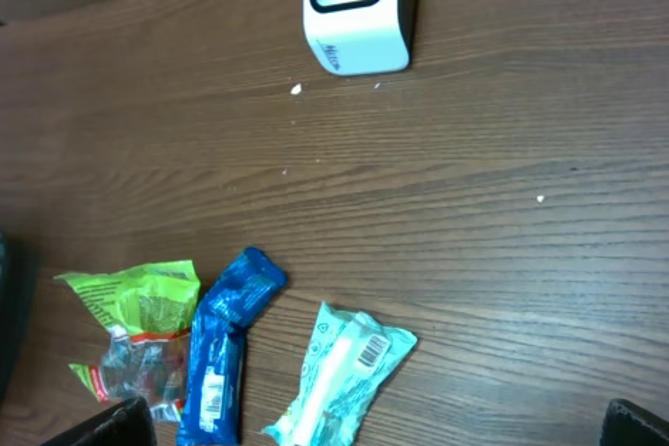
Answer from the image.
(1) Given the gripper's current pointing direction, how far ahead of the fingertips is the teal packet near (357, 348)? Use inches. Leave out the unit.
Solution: 8.7
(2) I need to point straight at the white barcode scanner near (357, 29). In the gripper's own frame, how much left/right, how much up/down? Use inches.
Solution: left 0.6, up 3.3
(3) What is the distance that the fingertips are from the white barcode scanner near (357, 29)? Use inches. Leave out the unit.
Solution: 14.6
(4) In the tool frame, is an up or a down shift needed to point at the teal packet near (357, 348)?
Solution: down
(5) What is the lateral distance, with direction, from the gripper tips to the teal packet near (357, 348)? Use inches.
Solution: left 0.5
